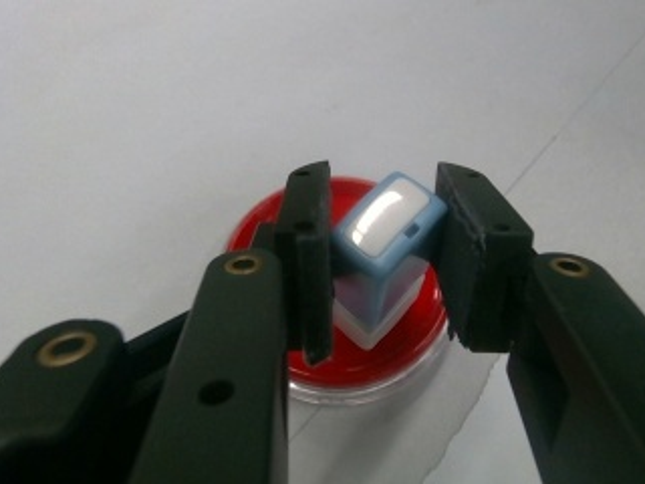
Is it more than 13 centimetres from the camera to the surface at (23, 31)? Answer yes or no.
Yes
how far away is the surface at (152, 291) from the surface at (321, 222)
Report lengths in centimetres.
About 9.7 centimetres
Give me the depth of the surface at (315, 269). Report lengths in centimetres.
About 7.8 centimetres
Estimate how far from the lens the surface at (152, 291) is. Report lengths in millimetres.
About 156 millimetres
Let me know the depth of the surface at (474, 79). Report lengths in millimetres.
About 216 millimetres
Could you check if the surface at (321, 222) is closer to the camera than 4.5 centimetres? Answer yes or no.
No
